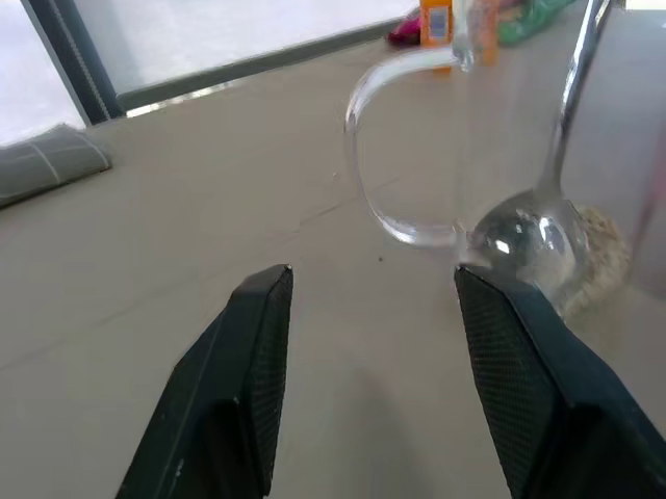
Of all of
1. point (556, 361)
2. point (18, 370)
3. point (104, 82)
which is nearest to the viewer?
point (556, 361)

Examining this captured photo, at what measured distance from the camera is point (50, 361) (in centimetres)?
17.1

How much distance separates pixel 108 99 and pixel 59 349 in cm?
60.9

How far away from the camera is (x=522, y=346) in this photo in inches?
2.60

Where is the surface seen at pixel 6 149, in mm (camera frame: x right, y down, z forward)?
(-269, -83, 331)

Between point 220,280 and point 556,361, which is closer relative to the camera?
point 556,361

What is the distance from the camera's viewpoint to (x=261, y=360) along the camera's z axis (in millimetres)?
67

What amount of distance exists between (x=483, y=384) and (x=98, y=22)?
0.76 meters

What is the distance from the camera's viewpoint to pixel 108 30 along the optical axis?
0.63m

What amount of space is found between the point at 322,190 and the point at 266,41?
62.9 centimetres

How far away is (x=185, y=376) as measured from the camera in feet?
0.21

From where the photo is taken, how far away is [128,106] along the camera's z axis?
677mm

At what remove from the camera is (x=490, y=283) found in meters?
0.08

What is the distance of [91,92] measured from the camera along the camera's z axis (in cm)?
63.7

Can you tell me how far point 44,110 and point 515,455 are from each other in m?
0.77

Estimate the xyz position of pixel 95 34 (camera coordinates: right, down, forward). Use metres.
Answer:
(-0.365, -0.330, 0.618)

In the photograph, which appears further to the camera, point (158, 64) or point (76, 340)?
point (158, 64)

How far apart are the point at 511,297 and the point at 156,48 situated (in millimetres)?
763

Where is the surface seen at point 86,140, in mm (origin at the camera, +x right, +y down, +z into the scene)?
(-221, -98, 362)

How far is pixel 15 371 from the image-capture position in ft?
0.55

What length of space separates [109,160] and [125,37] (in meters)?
0.40

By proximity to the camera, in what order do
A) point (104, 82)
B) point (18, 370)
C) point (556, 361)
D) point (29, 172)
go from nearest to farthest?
1. point (556, 361)
2. point (18, 370)
3. point (29, 172)
4. point (104, 82)
